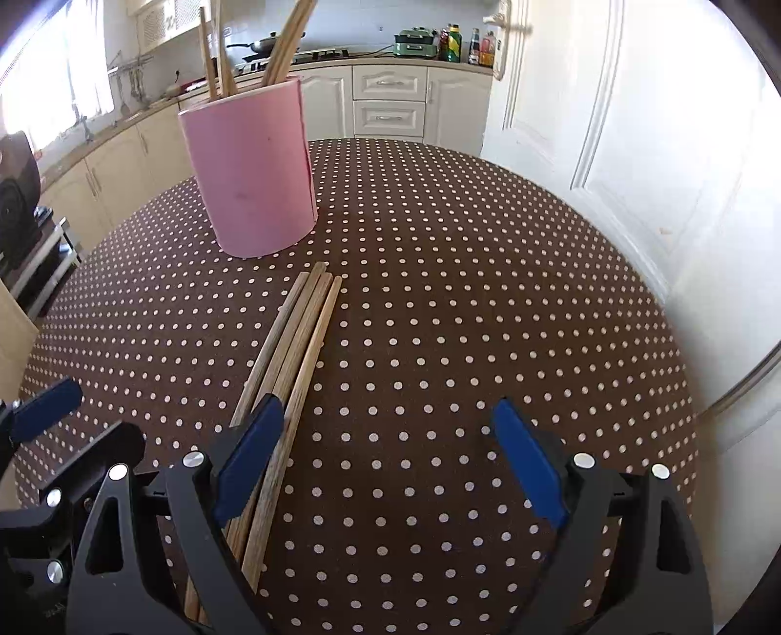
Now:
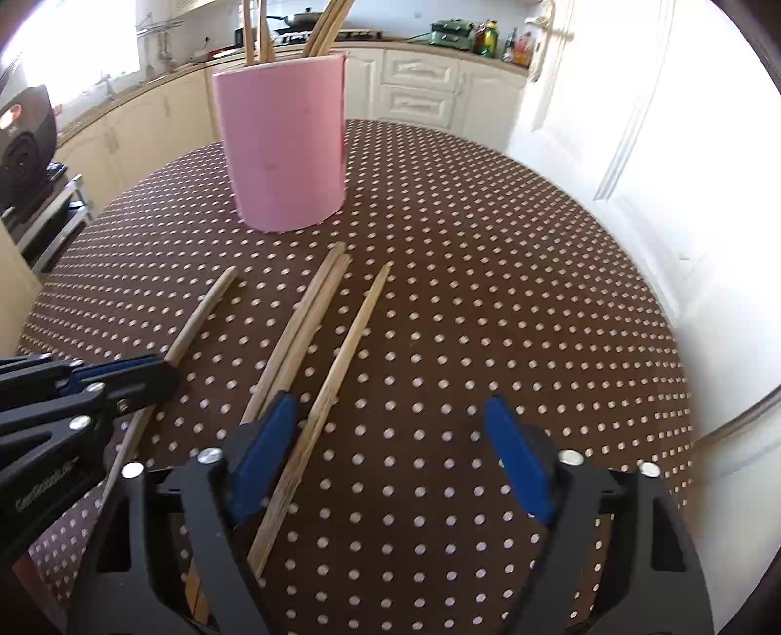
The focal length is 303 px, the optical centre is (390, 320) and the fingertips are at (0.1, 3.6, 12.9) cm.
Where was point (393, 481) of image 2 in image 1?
[382, 482]
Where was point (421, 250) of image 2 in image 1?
[394, 259]
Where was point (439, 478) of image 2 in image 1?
[428, 475]
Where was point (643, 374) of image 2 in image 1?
[632, 352]
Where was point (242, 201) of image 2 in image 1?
[219, 231]
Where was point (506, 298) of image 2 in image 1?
[483, 295]
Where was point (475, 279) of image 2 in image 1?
[450, 280]
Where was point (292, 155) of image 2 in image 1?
[259, 182]
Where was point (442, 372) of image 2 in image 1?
[422, 374]
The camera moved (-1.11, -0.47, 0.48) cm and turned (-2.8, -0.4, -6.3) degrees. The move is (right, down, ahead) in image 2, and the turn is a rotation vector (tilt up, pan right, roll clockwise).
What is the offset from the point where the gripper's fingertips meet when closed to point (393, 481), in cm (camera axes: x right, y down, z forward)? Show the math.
Same point in image 1: (382, 482)
Lens distortion: too large to triangulate
Depth ≈ 11.3 cm
Right of the camera ≈ 0.1 cm
Down from the camera ≈ 6.7 cm
Offset = (right, down, depth) − fingertips = (0.1, 6.7, 11.3) − (0.1, 3.6, 12.9) = (0.0, 3.1, -1.6) cm
Between the fingers? no
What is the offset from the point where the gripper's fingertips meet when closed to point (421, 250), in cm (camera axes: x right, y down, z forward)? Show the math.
Same point in image 1: (394, 259)
Lens distortion: small
Corrected for the turn = (394, 259) rotated by (2.8, 0.4, 6.3) degrees = (404, 244)
Parallax in x = 404 − 421 = -17 px
Pixels from centre = 404 − 390 = 14 px
Depth = (focal length × move right − pixels from centre × move ahead) ÷ parallax = (303 × (-1.11) − 14 × 0.48) ÷ (-17) = (-336.33 − 6.72) ÷ (-17) = -343.05 ÷ (-17) = 20.2 cm
Right of the camera = (x − centre x) × depth ÷ focal length = (421 − 390) × 20.2 ÷ 303 = 2.1 cm
Down from the camera = (y − centre y) × depth ÷ focal length = (250 − 320) × 20.2 ÷ 303 = -4.7 cm
Offset = (right, down, depth) − fingertips = (2.1, -4.7, 20.2) − (0.1, 3.6, 12.9) = (2.0, -8.3, 7.3) cm
Between the fingers? no
